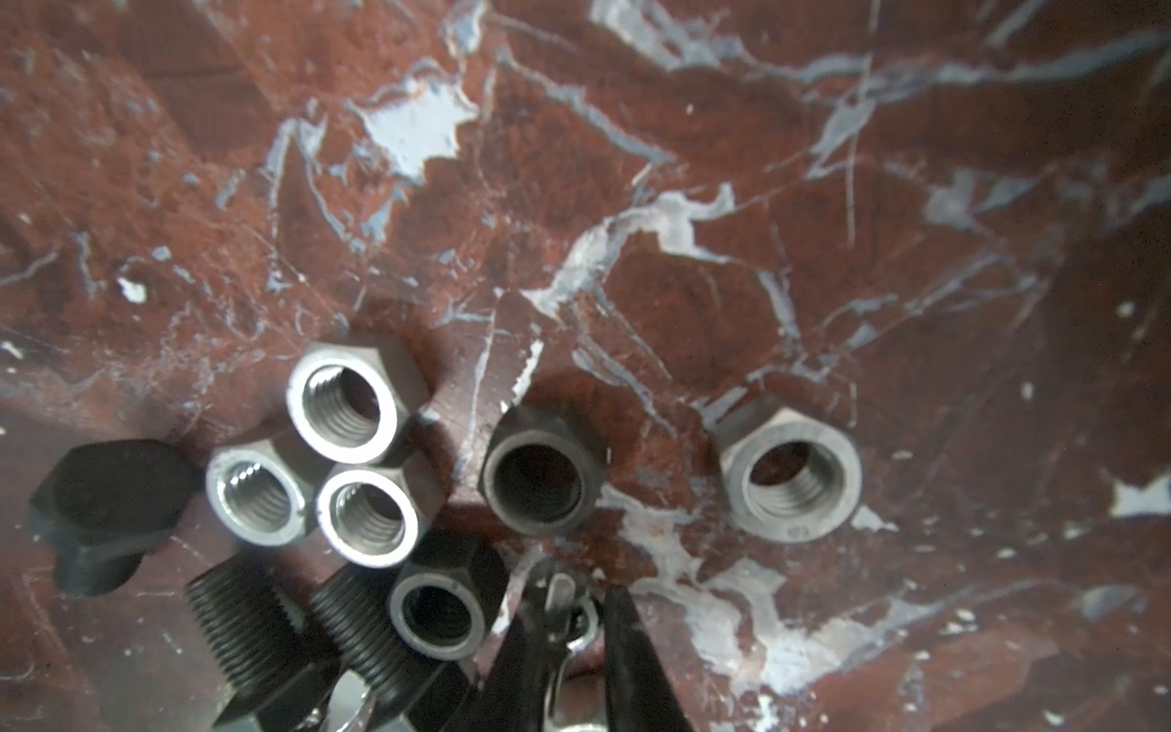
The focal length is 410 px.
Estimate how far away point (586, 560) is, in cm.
10.1
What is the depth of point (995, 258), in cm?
7.5
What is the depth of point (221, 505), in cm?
9.4
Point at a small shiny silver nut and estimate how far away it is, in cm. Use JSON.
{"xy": [790, 463], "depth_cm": 8.7}
